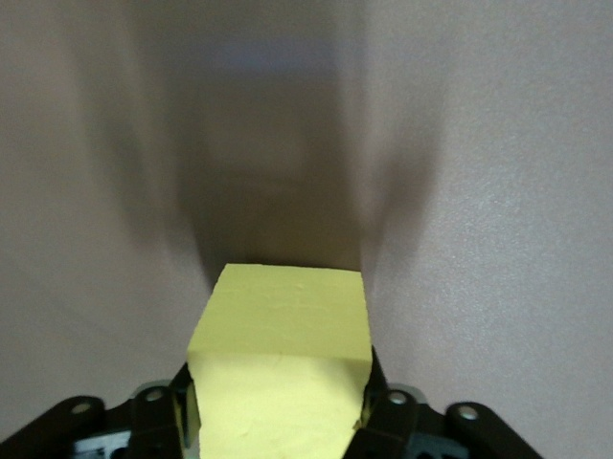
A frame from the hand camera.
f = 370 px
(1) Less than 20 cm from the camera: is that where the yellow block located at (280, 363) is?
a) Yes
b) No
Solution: a
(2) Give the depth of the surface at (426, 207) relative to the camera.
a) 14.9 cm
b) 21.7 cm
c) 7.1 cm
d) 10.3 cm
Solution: a
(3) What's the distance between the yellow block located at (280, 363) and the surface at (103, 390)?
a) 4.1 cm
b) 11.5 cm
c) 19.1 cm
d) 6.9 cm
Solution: c
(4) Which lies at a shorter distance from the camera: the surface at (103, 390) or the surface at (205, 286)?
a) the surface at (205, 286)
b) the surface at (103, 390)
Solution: a
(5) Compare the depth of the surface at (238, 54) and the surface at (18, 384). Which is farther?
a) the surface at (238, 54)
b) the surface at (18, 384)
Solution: b
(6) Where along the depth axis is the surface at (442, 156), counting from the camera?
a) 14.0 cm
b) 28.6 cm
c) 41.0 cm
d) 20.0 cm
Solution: a
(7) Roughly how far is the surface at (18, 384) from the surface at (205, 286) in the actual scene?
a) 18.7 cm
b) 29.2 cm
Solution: a
